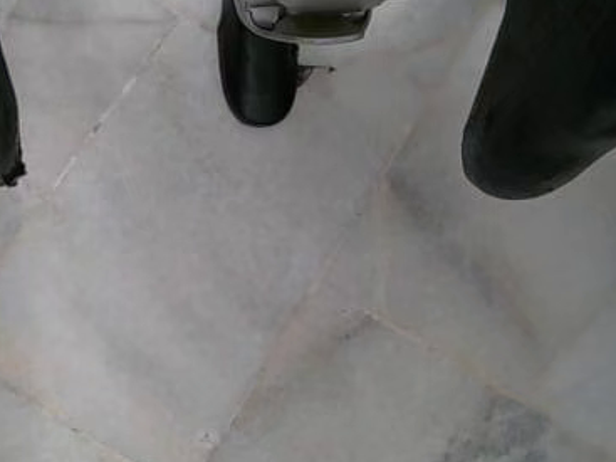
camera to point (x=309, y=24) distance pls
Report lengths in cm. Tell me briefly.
Somewhere near 31.4 centimeters.
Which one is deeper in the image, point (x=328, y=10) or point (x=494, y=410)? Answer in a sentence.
Point (x=494, y=410) is more distant.
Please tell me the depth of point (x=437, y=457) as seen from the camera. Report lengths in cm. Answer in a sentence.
Point (x=437, y=457) sits about 66.3 centimeters away.
